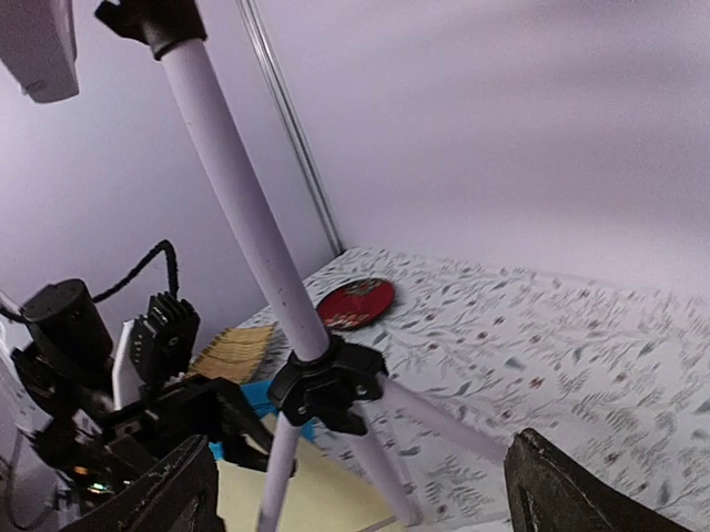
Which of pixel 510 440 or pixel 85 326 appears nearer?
pixel 85 326

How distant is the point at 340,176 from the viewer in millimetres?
880

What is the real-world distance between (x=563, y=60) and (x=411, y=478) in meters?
0.541

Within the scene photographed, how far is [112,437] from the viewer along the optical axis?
18.3cm

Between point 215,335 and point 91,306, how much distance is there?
63.7 centimetres

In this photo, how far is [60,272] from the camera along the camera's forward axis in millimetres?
601

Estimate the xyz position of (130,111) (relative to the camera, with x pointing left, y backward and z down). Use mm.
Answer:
(471, -646, -318)

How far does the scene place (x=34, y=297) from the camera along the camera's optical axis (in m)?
0.223

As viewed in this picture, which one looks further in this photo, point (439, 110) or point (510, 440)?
point (439, 110)

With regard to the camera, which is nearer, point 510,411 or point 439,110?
point 510,411

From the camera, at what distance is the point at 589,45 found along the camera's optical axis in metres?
0.356

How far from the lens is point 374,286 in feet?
2.453

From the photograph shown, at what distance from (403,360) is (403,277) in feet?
0.817

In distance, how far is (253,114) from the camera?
829 mm

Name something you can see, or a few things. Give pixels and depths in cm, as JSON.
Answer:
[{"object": "hub", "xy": [327, 382], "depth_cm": 17.4}]

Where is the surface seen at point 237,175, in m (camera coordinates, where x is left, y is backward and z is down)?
(0.048, -0.145, -0.036)

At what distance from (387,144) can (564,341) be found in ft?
1.587

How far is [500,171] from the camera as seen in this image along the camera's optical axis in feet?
1.859
